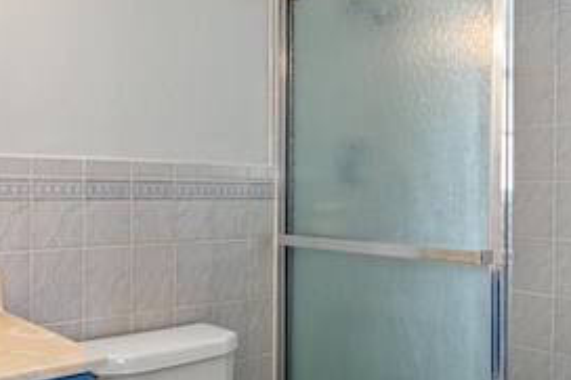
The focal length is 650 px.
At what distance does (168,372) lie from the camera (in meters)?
1.63

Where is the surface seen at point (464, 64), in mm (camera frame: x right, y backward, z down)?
(458, -1812, -332)

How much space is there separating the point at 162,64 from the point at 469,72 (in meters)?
0.85

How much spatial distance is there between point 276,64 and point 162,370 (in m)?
1.12

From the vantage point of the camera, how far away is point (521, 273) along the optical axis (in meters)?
2.42

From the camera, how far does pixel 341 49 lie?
6.92 feet

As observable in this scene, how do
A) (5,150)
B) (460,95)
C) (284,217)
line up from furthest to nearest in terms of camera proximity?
(284,217)
(460,95)
(5,150)

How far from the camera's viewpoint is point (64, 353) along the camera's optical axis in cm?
117

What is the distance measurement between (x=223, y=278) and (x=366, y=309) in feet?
1.47

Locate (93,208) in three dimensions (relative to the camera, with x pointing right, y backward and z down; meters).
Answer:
(-0.53, -1.71, 0.05)

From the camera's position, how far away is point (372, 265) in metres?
2.03

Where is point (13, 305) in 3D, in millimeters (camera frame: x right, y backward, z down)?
(-691, -1549, 294)

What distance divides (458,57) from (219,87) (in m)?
0.70

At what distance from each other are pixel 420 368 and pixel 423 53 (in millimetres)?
894

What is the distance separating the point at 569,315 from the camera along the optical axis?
231 cm

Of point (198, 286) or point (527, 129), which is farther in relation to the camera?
point (527, 129)

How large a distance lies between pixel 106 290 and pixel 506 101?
1149mm

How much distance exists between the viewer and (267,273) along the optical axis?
7.25 ft

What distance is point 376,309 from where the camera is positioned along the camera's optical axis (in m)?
2.03

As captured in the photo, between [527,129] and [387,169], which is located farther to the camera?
[527,129]

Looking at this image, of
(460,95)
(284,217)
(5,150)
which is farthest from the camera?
(284,217)

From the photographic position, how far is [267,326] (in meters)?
2.20

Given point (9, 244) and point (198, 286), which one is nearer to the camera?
point (9, 244)
